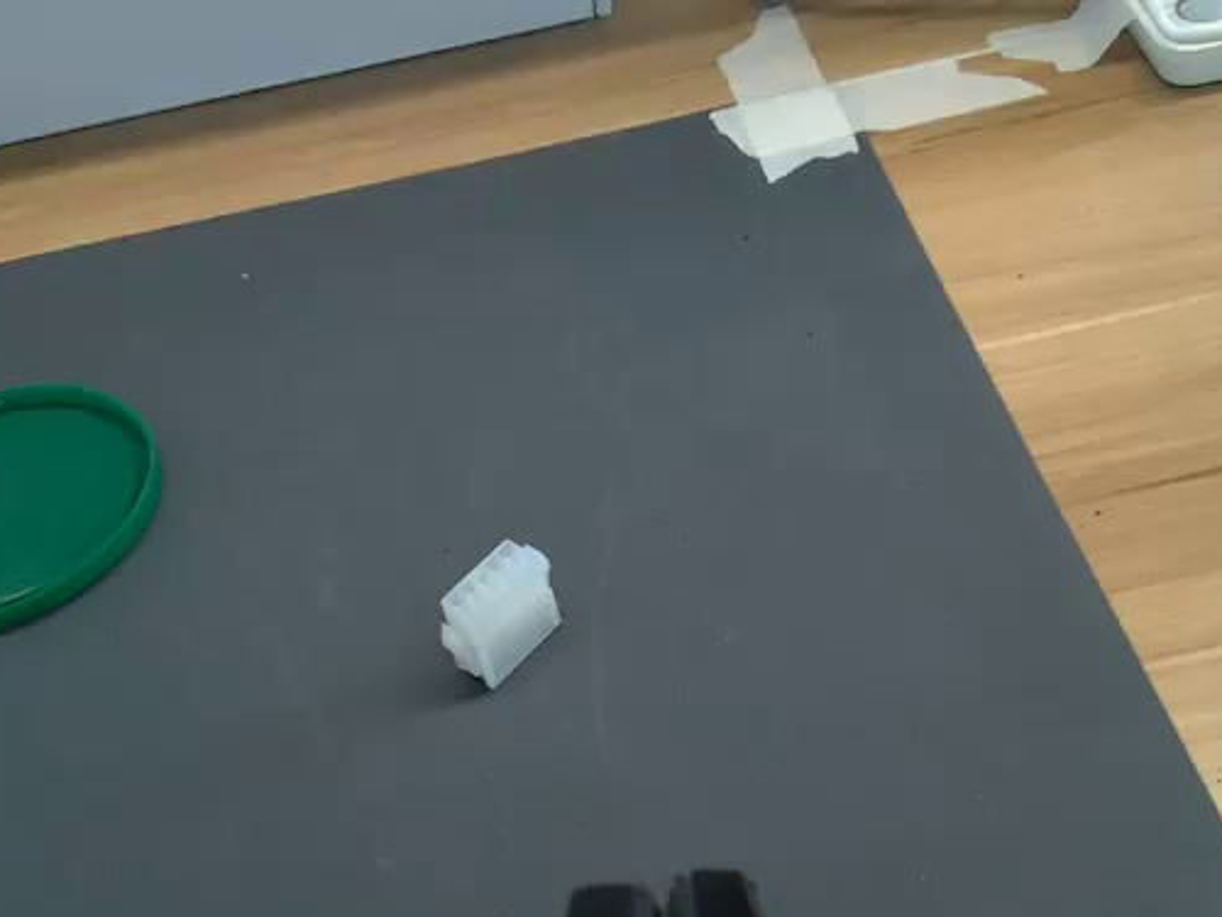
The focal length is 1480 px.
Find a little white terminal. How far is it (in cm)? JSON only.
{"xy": [499, 610], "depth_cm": 32.9}
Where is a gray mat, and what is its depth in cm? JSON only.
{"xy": [543, 808], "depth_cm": 31.8}
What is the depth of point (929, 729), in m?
0.318
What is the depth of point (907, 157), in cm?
45.0
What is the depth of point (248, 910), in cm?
31.2
